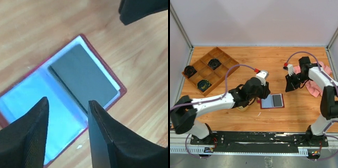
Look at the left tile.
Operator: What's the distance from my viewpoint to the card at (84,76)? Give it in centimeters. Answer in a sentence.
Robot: In camera coordinates, the card at (84,76) has a depth of 29.4 cm.
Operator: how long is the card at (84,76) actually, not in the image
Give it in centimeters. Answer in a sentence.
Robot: At full length, the card at (84,76) measures close to 8.4 cm.
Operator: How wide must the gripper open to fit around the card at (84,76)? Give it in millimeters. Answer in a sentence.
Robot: The breadth of the card at (84,76) is about 52 mm.
